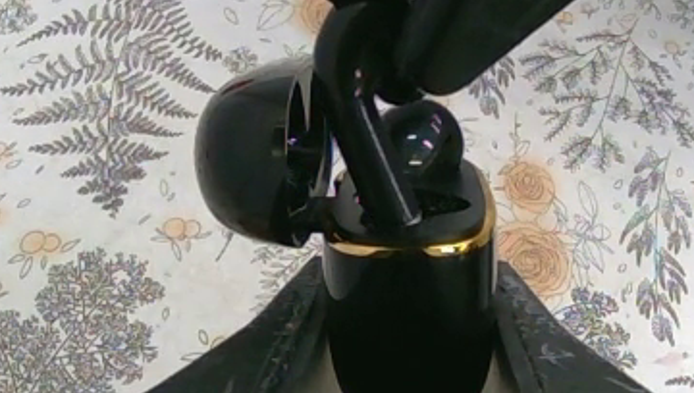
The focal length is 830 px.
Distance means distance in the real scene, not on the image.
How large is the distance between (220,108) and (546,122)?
34.8 centimetres

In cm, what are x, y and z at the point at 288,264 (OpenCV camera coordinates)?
(-2.6, 3.1, 37.9)

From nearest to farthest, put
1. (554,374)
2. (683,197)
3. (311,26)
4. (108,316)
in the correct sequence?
(554,374), (108,316), (683,197), (311,26)

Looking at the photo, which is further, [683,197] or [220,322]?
[683,197]

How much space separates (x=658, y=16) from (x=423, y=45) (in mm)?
433

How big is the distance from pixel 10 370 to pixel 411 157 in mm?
292

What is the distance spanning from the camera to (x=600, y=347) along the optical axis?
1.217 feet

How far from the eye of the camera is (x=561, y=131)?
0.429 metres

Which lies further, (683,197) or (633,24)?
(633,24)

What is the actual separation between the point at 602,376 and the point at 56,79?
0.378m

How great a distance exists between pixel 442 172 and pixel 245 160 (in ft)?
0.080

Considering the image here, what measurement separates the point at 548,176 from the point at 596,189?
2.6cm

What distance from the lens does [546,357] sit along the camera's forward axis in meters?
0.095

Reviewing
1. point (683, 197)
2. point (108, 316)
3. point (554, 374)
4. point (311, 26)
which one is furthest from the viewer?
point (311, 26)

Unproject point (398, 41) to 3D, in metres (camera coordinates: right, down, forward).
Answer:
(0.006, -0.019, 0.100)

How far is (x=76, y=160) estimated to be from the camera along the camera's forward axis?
1.299ft

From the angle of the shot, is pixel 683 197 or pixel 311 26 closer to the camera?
pixel 683 197

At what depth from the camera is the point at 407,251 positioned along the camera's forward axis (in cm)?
9.7

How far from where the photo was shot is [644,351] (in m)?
0.372

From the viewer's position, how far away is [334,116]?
10.2cm

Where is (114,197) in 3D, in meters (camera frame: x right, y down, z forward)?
(-0.105, 0.000, 0.389)

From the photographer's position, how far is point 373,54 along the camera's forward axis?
100 millimetres

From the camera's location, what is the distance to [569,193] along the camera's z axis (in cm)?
41.0
